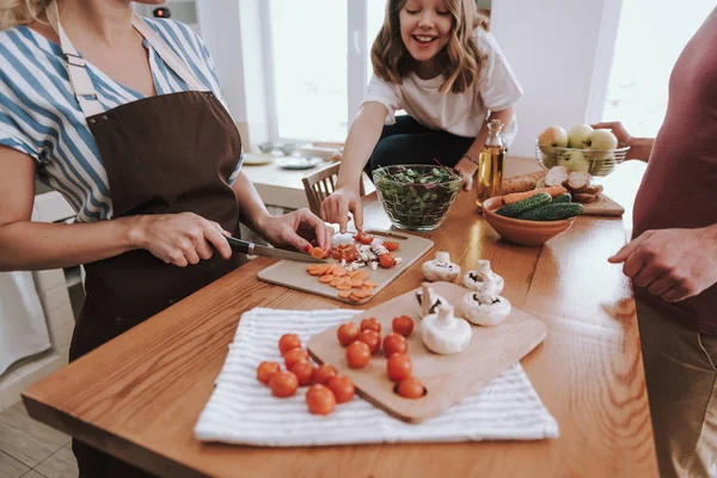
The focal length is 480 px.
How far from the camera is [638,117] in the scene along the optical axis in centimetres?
224

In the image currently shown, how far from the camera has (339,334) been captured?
696 mm

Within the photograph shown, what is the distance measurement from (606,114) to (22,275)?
8.45 feet

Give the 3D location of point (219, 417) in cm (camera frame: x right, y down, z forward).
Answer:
(-16, 21, 56)

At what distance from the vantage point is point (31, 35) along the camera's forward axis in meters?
0.87

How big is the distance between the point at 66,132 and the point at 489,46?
1.24m

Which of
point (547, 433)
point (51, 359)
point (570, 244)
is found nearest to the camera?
point (547, 433)

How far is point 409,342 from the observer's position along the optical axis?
71 cm

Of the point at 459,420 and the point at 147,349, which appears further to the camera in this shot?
the point at 147,349

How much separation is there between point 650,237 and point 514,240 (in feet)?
0.95

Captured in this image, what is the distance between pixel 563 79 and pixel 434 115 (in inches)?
33.6

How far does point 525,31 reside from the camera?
2152 mm

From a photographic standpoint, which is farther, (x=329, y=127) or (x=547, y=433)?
(x=329, y=127)

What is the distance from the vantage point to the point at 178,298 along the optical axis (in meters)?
1.01

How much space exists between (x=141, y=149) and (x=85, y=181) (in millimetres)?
120

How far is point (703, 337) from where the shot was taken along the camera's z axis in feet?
3.45

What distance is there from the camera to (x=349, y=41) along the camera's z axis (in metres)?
2.74

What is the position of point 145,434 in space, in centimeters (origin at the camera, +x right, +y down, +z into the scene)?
(-25, 23, 56)

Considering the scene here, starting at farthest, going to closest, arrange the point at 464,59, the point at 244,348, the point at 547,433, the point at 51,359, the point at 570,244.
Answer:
the point at 51,359
the point at 464,59
the point at 570,244
the point at 244,348
the point at 547,433

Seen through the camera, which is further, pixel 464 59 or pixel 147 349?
pixel 464 59

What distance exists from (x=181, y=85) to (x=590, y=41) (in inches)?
69.9

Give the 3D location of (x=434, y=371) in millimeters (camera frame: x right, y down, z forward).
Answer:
(100, 175, 641)

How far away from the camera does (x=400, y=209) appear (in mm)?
1187
